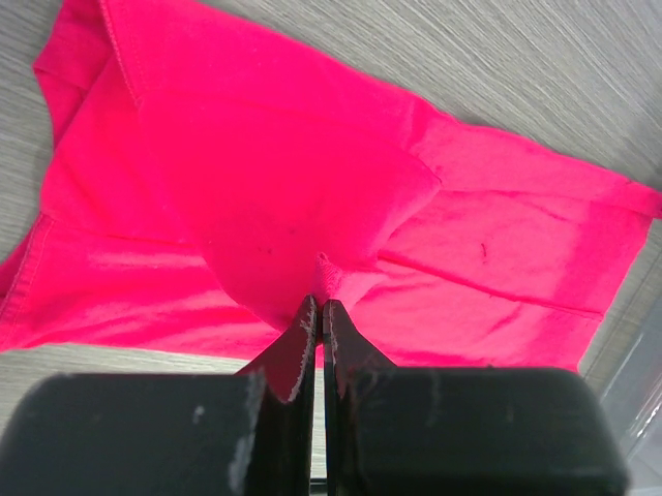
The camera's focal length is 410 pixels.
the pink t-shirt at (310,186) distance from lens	30cm
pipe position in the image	no pipe in view
